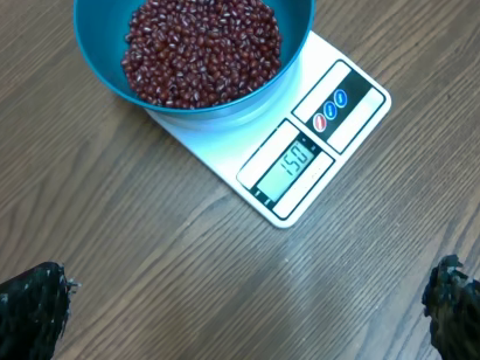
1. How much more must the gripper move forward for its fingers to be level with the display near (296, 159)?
The display near (296, 159): 0.209 meters.
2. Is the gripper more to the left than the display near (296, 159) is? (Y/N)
Y
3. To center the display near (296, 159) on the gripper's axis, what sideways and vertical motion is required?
The gripper should go 0.036 meters right and 0.073 meters down.
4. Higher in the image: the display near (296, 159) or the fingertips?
In the image, the display near (296, 159) appears higher than the fingertips.
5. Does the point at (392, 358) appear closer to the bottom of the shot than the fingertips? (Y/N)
Y.
